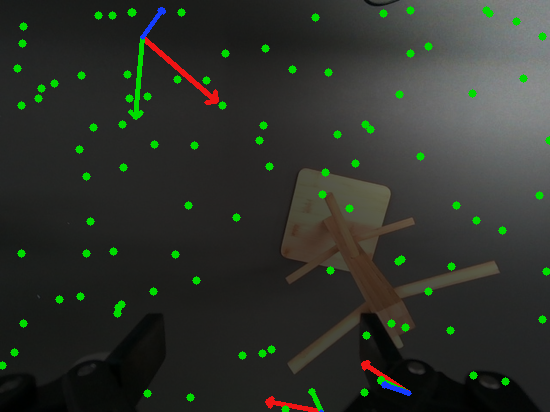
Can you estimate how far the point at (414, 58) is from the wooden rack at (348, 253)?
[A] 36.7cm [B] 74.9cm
A
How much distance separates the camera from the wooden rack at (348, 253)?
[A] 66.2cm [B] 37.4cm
B
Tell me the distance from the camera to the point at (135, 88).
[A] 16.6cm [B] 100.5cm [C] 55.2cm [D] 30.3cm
C
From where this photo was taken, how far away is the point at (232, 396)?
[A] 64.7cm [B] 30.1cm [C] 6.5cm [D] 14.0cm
A
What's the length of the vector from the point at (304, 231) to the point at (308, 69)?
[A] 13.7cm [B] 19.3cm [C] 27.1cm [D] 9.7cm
C
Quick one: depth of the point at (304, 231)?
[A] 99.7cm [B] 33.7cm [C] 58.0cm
C
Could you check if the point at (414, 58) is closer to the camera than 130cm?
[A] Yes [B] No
A
